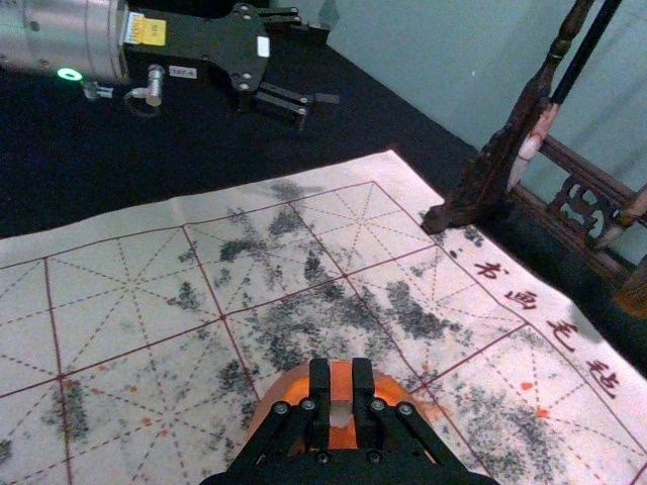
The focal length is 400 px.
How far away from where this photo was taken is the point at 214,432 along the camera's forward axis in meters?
0.218

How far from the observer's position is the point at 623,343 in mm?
293

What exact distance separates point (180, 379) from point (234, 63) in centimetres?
20.9

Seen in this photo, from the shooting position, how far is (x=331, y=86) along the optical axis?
56.2 cm

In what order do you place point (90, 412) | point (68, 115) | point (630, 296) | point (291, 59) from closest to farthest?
point (90, 412) < point (630, 296) < point (68, 115) < point (291, 59)

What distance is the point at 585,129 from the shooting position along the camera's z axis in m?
0.374

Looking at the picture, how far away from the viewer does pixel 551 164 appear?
0.389m

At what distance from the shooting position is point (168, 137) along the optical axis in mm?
418

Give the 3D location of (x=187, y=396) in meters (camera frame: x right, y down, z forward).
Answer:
(-0.077, 0.089, 0.230)

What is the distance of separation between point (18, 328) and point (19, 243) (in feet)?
0.262

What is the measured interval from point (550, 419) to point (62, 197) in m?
0.399

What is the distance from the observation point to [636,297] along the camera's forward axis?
23.5cm

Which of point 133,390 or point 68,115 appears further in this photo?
point 68,115

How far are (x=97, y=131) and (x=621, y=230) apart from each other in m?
0.465

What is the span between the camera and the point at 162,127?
1.413 feet

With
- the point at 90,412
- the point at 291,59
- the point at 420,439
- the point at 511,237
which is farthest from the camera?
the point at 291,59

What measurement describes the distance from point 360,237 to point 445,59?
29.3 cm

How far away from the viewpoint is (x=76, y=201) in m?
0.333

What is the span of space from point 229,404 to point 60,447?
0.087 metres

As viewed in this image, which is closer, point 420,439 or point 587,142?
point 420,439

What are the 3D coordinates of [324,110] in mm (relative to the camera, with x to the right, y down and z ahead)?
(2, -94, 284)

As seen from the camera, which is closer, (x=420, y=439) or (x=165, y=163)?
(x=420, y=439)

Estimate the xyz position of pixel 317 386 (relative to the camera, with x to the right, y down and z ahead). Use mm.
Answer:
(-1, 54, 149)
